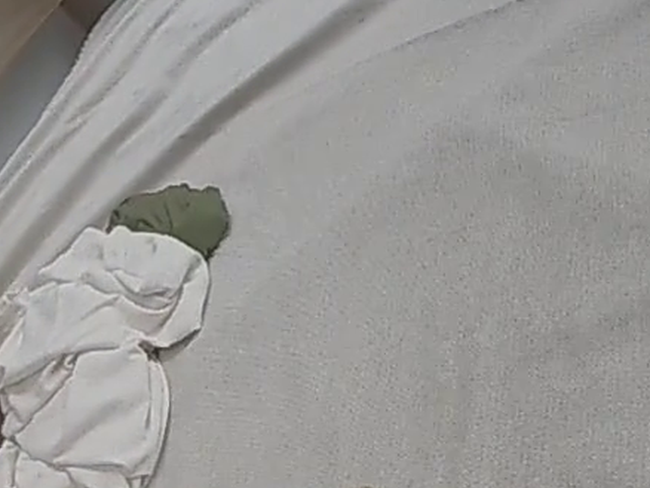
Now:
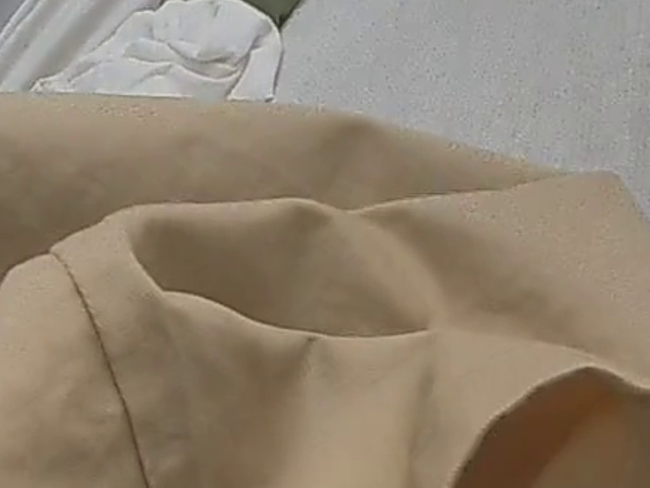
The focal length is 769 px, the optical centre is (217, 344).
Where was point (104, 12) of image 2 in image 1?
[55, 222]
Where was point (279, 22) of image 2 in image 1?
[207, 256]
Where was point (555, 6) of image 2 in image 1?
[413, 270]
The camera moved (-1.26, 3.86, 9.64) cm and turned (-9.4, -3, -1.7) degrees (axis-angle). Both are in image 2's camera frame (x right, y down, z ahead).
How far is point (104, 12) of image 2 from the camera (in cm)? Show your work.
In image 1: (55, 222)
Lens distortion: too large to triangulate
Depth by eye ≈ 70.9 cm
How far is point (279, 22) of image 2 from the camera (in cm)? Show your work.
In image 1: (207, 256)
Lens distortion: too large to triangulate
Depth by eye ≈ 44.4 cm
